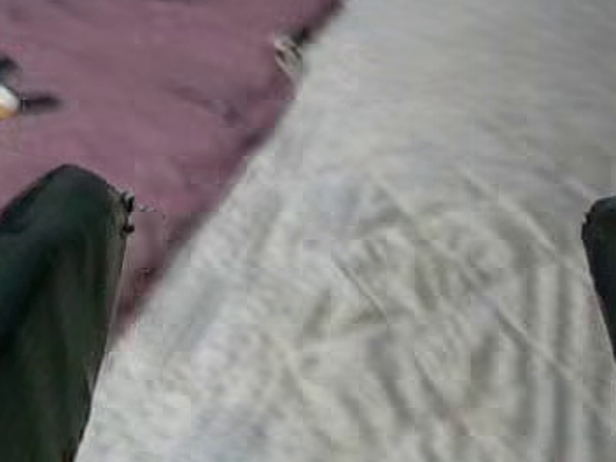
For the log: distance between the point at (247, 333) and the point at (543, 406)? Give it in centimetres.
22.3

Order the point at (77, 144) and the point at (609, 441) by distance to the camera: which is closest?
point at (609, 441)

How much more remote from the camera is the point at (543, 48) than the point at (247, 333)? Give it in centimetres.
39.4

Estimate the distance from the camera to the point at (543, 406). Give it in centimetres.
52.3

The point at (230, 336) — depth? Give it in centimetres.
54.1

